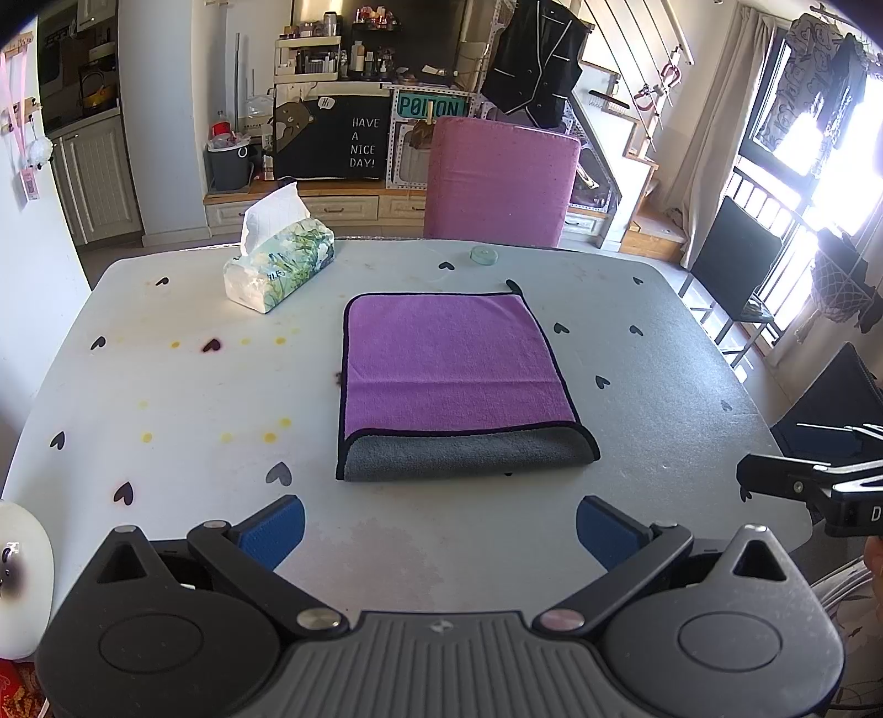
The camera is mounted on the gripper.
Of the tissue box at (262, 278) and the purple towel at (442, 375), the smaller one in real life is the tissue box.
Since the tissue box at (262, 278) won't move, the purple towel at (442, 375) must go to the left in the image to meet it.
